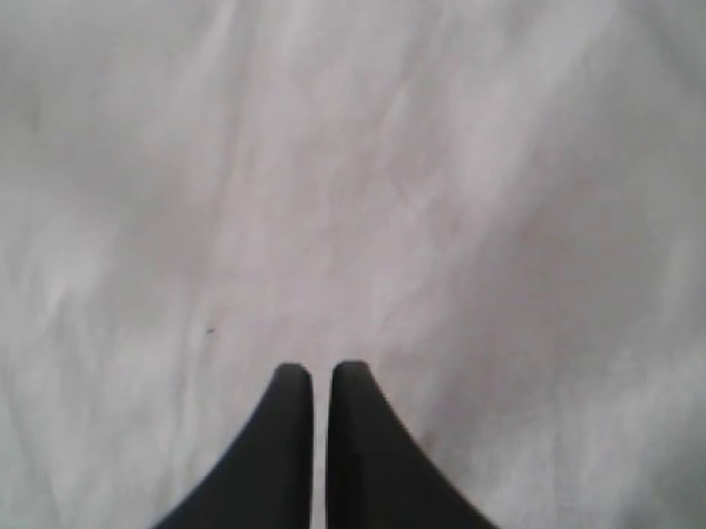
Operator: Could you figure out which of the spot at 291,298 and the spot at 434,472 is farther away?
Robot: The spot at 291,298.
Operator: Say which is nearer to the lens: the spot at 208,186 or the spot at 673,235.
Robot: The spot at 673,235.
Operator: Need the farther of the spot at 565,368 and the spot at 350,439 from the camera.
Robot: The spot at 565,368.
Operator: How far does the camera sit from the spot at 323,498?
Robot: 0.111 metres.
Operator: Can you measure the spot at 350,439 to the spot at 323,498?
Robot: 0.024 metres.
